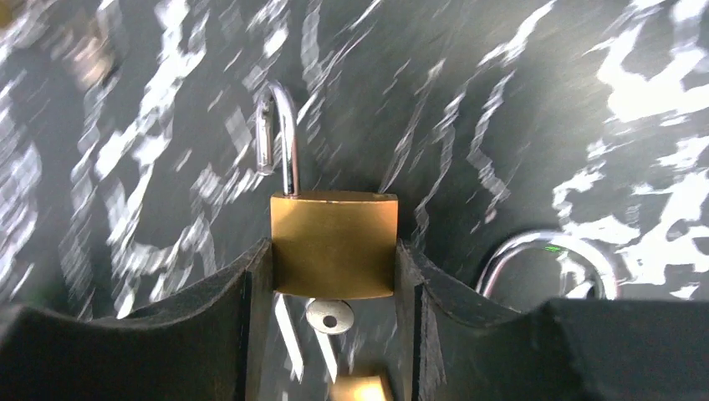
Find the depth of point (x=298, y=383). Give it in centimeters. 20.7 cm
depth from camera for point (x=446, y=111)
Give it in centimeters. 13.5 cm
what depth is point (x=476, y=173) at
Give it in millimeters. 137 mm
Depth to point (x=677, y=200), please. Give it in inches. 4.5 in
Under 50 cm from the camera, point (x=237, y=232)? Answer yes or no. yes
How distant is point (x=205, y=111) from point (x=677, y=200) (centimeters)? 19.3 cm
